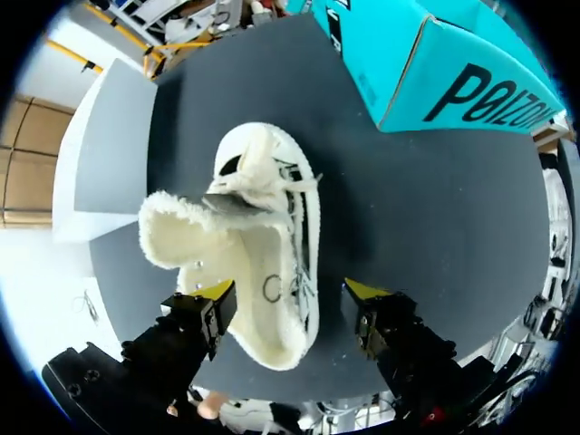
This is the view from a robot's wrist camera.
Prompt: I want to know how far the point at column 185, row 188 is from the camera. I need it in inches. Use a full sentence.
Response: The estimated depth of the point at column 185, row 188 from the camera is 9.4 inches.

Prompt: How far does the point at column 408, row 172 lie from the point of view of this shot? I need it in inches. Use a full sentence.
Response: The distance from the camera to the point at column 408, row 172 is 7.1 inches.

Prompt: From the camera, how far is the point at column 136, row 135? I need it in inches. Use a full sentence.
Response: Relative to the camera, the point at column 136, row 135 sits at a depth of 9.1 inches.

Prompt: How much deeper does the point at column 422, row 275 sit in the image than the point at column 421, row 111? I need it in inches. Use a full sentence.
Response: Compared with the point at column 421, row 111, the point at column 422, row 275 is farther from the lens by 1.4 inches.

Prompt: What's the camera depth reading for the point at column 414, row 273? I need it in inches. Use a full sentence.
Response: From where the picture was taken, the point at column 414, row 273 is about 6.9 inches away.

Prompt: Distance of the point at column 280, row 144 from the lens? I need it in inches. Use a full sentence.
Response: The estimated depth of the point at column 280, row 144 from the camera is 6.2 inches.

